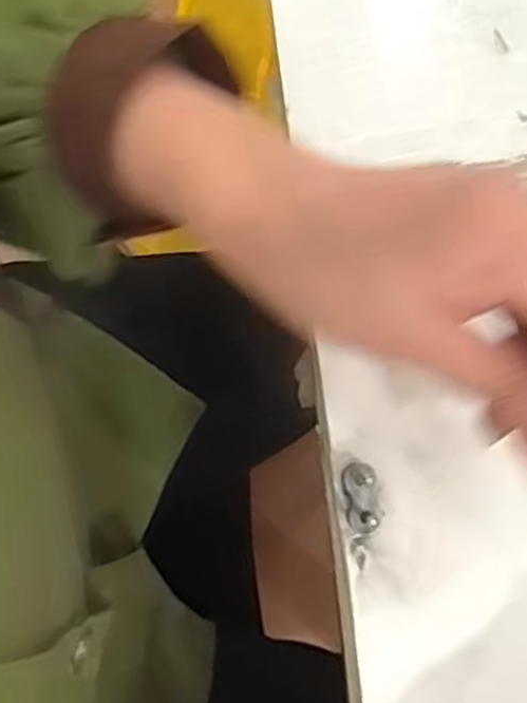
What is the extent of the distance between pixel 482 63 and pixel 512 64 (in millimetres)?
14

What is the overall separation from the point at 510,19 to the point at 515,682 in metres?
0.27

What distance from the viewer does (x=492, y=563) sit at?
10.86 inches

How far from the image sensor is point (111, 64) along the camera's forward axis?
236mm

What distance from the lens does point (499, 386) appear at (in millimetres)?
202

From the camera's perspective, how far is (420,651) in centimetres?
27.1

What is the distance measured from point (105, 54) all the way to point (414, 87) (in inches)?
5.55

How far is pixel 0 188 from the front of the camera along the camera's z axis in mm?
254

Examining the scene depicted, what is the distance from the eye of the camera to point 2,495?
21.7 centimetres

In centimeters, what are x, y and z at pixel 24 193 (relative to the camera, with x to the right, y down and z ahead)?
(-8.4, -5.7, 25.5)

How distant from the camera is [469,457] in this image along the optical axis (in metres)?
0.28

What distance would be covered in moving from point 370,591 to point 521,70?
8.92 inches

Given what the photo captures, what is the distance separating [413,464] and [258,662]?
0.40 m

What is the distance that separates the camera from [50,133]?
0.780 ft

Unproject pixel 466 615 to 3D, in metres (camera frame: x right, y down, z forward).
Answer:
(0.073, 0.092, 0.272)

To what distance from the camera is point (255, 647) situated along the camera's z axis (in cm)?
63.5

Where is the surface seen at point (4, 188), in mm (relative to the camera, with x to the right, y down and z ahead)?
(-91, -58, 254)
